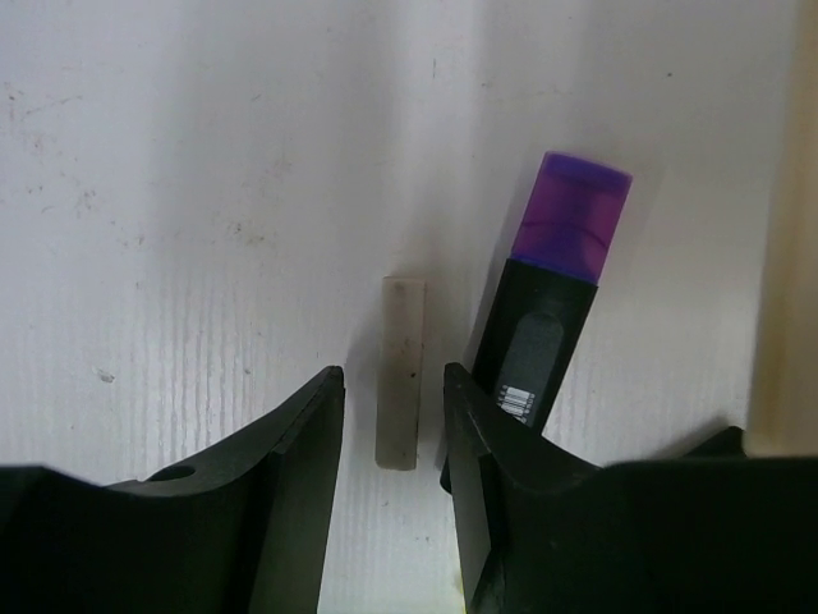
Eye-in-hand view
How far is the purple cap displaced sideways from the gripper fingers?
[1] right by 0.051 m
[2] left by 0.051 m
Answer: [1] right by 0.051 m
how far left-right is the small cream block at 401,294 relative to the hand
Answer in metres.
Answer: Right by 0.003 m
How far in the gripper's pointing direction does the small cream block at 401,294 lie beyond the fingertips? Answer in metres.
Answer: 0.010 m
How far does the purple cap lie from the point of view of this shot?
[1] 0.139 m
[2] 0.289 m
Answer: [1] 0.139 m
